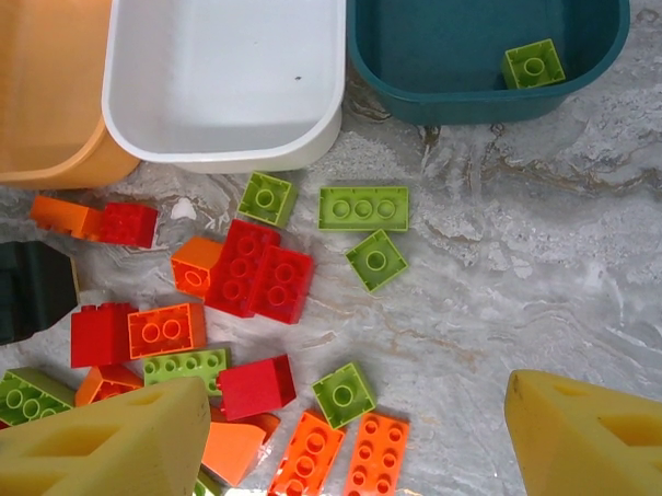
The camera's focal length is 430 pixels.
**With respect to the dark teal tray at pixel (431, 33), does the small lime brick at pixel (202, 364) appear down or up in the frame?**
down

**Should the dark teal tray at pixel (431, 33) be moved right in order to line up with the stationary gripper? Return a boolean.**
false

**If the gripper's fingertips can go 0.22 m, is the lime green lego at pixel (531, 66) too far away to reach in a straight line? Return a boolean.**
true

**Compared to the lime green lego at pixel (531, 66), does the green square brick at pixel (344, 392) lie to the left or the right in this wrist-camera image?**
left

**i want the small lime brick at pixel (202, 364) where the green square brick at pixel (344, 392) is. how far left/right, up/down and forward/back in camera terms? (Unit: m)**
right: 0.100 m, then down: 0.012 m, then back: 0.022 m

